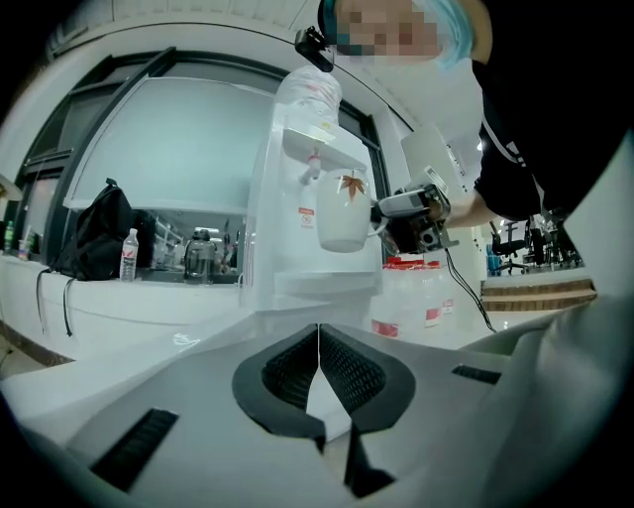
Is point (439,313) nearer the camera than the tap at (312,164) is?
no
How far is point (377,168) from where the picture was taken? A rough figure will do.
Approximately 152 centimetres.
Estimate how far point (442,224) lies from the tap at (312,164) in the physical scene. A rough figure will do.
I get 26 centimetres.
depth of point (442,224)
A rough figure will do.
Somewhere near 22 centimetres.
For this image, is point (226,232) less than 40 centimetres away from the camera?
no
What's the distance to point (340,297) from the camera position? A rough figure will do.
Roughly 29 centimetres from the viewpoint.
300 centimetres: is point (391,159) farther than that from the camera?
no
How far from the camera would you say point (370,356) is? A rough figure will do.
The depth is 6 centimetres.
